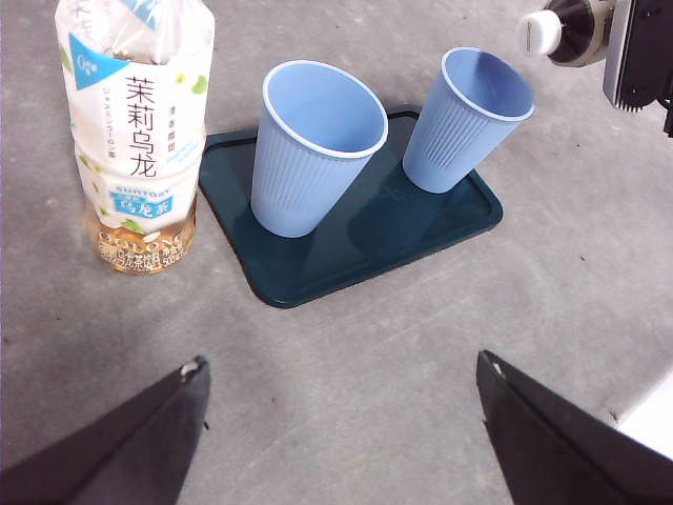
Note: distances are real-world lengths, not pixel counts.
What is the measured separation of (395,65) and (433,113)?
0.185 m

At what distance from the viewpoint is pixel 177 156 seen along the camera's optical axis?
234 millimetres

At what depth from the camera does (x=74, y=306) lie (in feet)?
0.963

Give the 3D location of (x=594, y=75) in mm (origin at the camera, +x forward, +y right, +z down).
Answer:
(705, 367, -262)

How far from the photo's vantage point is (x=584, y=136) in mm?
605

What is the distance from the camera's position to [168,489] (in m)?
0.101

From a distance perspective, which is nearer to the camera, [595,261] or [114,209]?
[114,209]

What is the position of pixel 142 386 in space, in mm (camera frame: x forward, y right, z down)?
(283, -119, 79)

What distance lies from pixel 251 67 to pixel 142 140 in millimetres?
274

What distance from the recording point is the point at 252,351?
315 mm

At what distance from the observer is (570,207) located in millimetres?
515

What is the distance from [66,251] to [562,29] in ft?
1.213

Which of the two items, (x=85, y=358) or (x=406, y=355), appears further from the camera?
(x=406, y=355)

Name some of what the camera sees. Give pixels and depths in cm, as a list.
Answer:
- cap (547,32): 33.1 cm

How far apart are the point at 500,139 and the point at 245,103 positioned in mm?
225

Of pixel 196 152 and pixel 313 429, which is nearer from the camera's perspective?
pixel 196 152

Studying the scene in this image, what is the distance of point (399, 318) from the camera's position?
0.367 metres

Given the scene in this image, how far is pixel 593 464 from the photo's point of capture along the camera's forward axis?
2.90 inches
